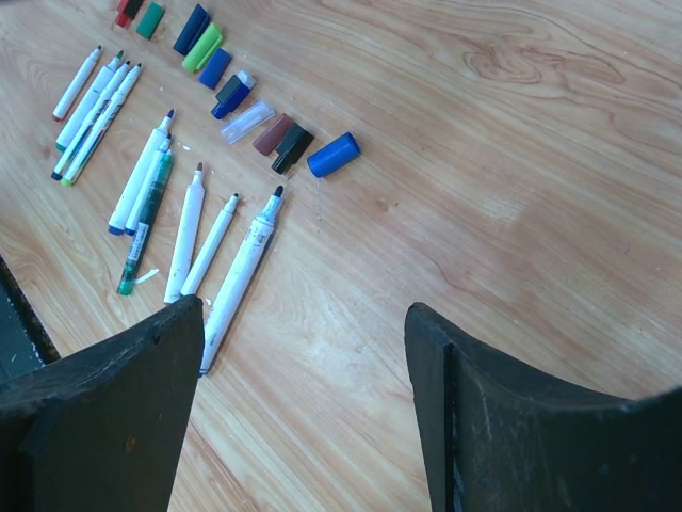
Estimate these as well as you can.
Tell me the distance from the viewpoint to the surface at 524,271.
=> 0.232 m
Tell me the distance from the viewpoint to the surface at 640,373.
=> 0.205 m
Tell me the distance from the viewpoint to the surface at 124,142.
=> 0.392 m
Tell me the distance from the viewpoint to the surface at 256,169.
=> 0.320 m
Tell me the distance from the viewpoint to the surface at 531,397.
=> 0.073 m
